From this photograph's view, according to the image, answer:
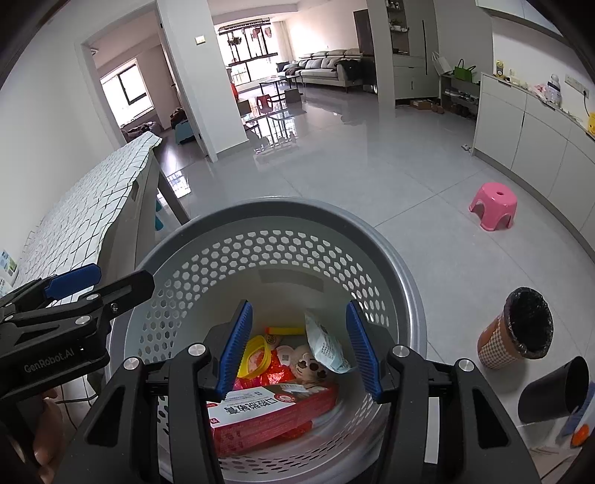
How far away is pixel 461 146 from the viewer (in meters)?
1.614

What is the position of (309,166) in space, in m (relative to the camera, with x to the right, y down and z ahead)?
(0.083, -0.669, 1.668)

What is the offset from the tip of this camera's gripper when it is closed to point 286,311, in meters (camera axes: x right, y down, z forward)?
(-0.020, 0.051, 0.214)

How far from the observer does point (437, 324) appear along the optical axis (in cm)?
77.0

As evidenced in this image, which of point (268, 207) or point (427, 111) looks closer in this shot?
point (268, 207)

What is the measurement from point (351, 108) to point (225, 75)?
1.798 meters

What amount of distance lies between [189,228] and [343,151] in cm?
181.0

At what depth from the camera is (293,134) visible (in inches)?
86.35

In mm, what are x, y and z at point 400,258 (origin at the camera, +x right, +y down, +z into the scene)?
(73, 3, 153)

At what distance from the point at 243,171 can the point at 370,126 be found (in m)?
1.423

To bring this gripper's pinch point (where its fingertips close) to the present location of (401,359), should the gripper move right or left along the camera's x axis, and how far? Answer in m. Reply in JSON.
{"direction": "right", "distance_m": 0.035}

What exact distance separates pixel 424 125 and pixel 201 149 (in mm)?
2718

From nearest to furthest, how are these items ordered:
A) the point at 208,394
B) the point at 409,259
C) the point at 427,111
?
1. the point at 208,394
2. the point at 409,259
3. the point at 427,111

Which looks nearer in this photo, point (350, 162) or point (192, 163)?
point (350, 162)

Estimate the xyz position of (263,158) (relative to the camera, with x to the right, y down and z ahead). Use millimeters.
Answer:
(-313, -863, 1913)

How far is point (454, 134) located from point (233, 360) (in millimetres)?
2790

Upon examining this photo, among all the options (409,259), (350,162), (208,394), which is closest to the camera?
(208,394)

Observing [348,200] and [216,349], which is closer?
[216,349]

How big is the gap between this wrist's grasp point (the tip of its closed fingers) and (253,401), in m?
0.127

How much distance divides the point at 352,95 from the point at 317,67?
172.0 cm

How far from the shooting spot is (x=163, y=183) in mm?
911

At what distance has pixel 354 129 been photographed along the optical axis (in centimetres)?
206.2

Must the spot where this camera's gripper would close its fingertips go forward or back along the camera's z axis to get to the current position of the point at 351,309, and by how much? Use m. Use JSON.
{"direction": "back", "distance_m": 0.026}

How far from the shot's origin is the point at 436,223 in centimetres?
109.5

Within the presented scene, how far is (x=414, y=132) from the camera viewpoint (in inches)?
74.23

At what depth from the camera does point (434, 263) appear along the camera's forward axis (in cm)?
94.6

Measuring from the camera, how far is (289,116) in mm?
2696
